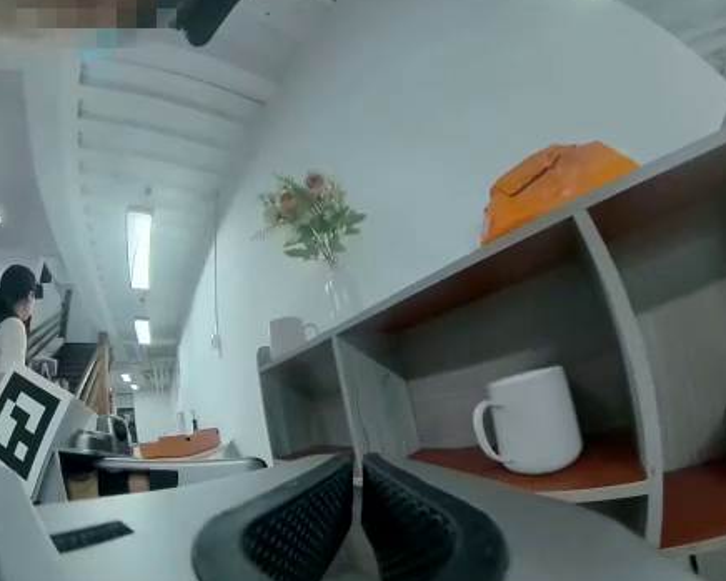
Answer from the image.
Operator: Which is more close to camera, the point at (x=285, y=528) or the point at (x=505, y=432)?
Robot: The point at (x=285, y=528)
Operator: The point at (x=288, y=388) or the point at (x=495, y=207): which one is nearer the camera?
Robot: The point at (x=495, y=207)
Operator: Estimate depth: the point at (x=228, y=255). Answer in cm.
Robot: ~136.2 cm
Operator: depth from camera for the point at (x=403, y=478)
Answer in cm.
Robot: ~7.2 cm
